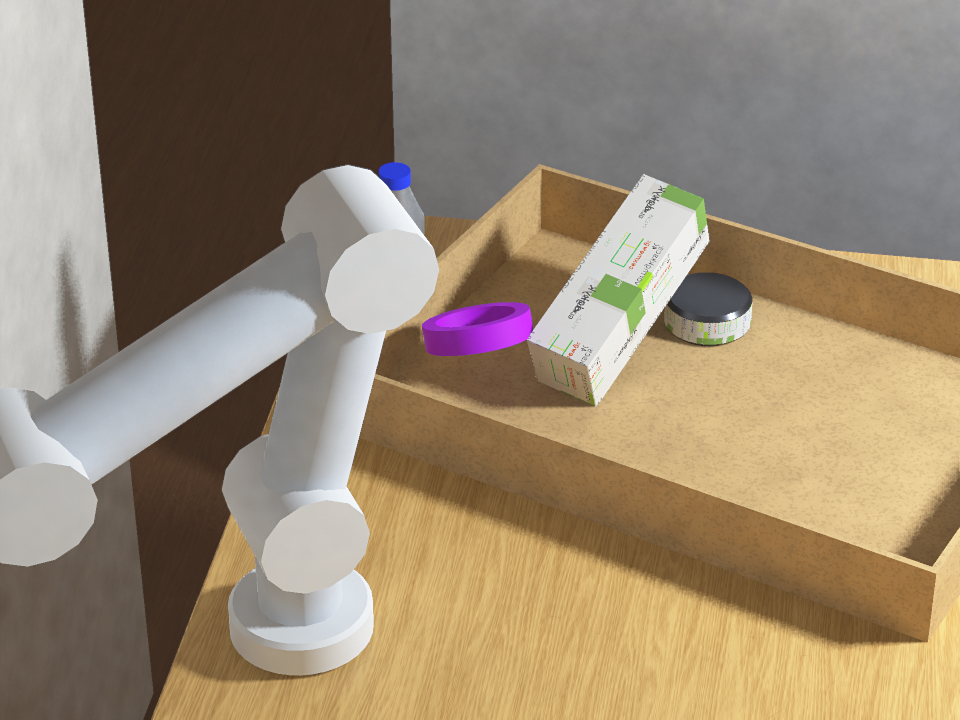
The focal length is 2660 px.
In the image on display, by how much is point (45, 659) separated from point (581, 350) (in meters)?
0.724

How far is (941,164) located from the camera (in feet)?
9.755

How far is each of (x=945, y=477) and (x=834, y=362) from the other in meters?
0.197

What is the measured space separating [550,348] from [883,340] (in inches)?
13.78

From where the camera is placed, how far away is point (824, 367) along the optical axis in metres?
2.543

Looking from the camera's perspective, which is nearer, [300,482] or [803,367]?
[300,482]

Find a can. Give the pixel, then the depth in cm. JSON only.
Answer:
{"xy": [709, 309], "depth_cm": 256.2}

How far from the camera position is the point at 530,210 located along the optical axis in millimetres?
2711

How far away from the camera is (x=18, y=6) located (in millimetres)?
2506

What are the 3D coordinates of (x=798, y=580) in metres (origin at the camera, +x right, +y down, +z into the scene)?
(0.272, 0.188, 2.266)

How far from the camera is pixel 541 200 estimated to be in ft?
8.947

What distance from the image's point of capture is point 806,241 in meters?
3.061

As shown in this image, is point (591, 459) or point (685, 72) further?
point (685, 72)

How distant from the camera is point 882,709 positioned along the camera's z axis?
2.160 m

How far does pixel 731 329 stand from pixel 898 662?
0.466 m

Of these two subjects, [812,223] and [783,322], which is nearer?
[783,322]

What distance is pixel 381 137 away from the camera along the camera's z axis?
4338 millimetres

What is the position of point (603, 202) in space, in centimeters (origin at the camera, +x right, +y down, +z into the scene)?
(12.5, -15.9, 268.6)
